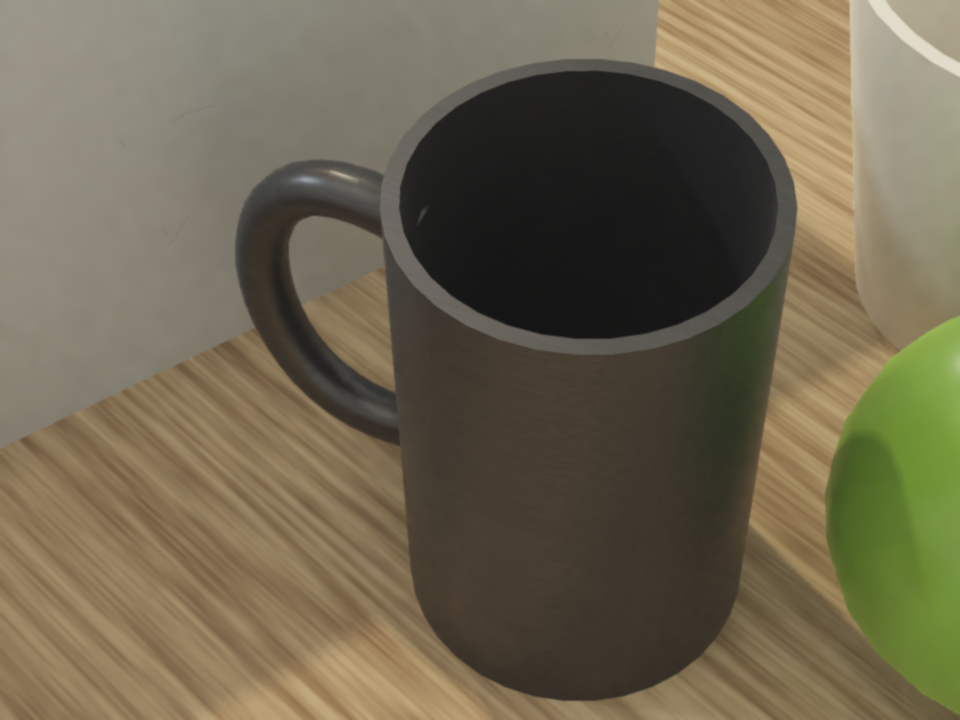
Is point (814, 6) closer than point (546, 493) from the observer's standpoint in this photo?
No

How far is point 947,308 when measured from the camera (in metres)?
0.378

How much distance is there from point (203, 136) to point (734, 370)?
128 millimetres

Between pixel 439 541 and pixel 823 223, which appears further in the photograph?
pixel 823 223

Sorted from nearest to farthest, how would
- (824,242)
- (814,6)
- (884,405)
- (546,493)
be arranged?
(546,493) < (884,405) < (824,242) < (814,6)

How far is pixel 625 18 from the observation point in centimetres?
41.1

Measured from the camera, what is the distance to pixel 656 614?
0.330m

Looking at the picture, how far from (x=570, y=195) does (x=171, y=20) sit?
0.080 metres

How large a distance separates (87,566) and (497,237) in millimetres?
108

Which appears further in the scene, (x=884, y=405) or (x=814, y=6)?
(x=814, y=6)

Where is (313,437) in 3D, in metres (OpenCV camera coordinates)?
(-0.035, 0.016, 0.389)

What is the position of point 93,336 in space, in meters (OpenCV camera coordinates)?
(-0.080, -0.005, 0.383)

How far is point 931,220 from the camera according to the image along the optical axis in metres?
0.360

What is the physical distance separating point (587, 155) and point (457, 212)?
0.99 inches

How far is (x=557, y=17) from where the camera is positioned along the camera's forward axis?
1.306 ft

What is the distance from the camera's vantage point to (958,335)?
319 mm

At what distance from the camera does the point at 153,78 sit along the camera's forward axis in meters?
0.346

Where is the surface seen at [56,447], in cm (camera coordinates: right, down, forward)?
(-8.9, 1.8, 38.9)

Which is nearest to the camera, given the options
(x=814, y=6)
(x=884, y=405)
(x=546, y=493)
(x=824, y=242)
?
(x=546, y=493)

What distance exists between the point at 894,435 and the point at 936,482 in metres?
0.013

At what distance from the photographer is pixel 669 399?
28.2 centimetres

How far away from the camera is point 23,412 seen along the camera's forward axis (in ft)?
1.266

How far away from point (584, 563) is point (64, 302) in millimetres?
125
